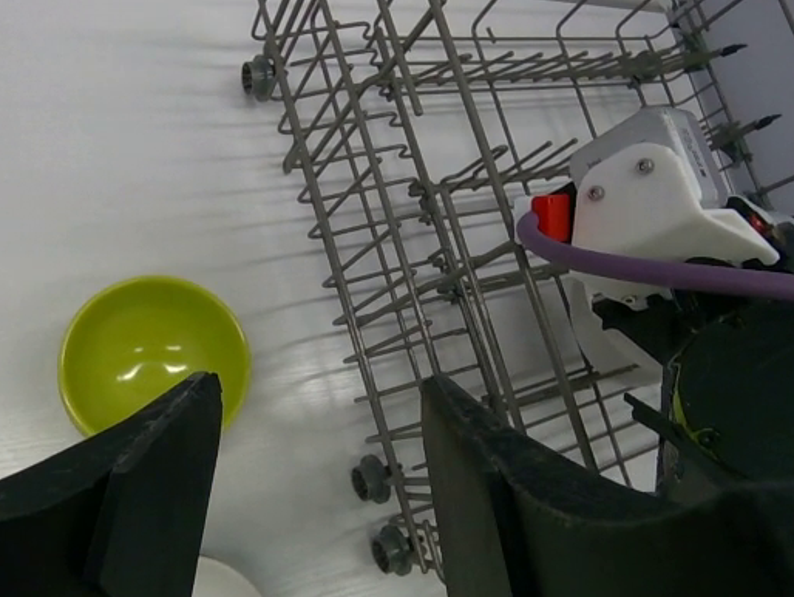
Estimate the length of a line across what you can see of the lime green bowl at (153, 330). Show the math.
Real size ~ 11.1 cm
Edges: (59, 359), (247, 348)
Apparent size = sqrt((247 - 59)**2 + (359 - 348)**2) = 188 px
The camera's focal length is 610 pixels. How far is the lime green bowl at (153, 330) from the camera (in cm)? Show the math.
Depth = focal length * real size / apparent size = 610 * 11.1 / 188 = 36.0 cm
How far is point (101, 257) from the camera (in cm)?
42.9
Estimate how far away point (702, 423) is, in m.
0.17
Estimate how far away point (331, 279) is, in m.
0.47
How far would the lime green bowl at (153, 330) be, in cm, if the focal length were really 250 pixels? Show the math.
Depth = focal length * real size / apparent size = 250 * 11.1 / 188 = 14.8 cm
